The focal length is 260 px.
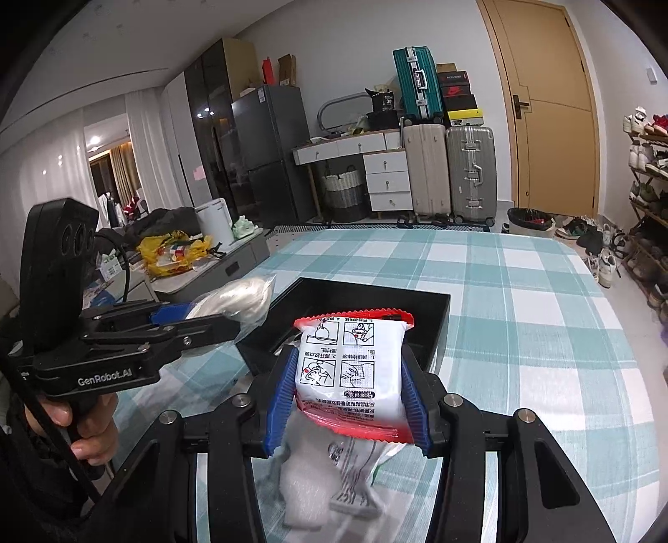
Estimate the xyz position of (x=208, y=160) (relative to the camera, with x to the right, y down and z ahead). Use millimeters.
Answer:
(-1677, -1576, 2508)

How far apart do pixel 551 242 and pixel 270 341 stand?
0.576 meters

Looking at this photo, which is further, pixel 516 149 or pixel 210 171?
pixel 210 171

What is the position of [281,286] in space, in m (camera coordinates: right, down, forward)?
(-0.120, -0.006, 0.461)

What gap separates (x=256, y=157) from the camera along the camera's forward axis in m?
2.146

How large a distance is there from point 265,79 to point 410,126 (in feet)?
5.408

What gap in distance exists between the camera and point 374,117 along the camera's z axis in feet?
5.345

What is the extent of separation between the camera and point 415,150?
1.603m

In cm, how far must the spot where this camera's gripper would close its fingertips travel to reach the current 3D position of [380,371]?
3.0

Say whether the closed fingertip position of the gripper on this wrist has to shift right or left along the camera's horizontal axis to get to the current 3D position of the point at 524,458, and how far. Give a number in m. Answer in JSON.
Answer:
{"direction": "right", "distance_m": 0.049}

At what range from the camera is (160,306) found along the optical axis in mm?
165

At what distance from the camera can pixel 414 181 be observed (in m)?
1.753

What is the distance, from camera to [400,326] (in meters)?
0.118

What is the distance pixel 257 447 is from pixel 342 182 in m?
2.141

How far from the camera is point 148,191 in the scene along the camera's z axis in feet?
8.529

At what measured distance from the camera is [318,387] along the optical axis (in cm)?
10.1

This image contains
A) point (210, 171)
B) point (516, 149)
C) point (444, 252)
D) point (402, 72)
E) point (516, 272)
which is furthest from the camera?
point (210, 171)

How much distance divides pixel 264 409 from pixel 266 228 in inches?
108.28

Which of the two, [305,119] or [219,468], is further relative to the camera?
[305,119]

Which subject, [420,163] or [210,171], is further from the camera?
[210,171]

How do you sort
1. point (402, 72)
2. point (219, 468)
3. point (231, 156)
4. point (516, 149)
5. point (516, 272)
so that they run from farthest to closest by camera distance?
point (231, 156) → point (516, 149) → point (402, 72) → point (516, 272) → point (219, 468)

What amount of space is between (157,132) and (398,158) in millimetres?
3238

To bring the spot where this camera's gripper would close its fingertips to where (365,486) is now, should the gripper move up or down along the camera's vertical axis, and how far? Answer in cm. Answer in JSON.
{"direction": "down", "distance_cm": 10.3}

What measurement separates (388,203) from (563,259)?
1709 millimetres

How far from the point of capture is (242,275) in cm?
109.2

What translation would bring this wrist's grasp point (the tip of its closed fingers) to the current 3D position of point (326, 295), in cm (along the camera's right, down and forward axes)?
(-2.5, -3.0, 17.1)

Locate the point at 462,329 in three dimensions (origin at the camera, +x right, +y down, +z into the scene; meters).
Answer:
(0.140, 0.048, 0.286)
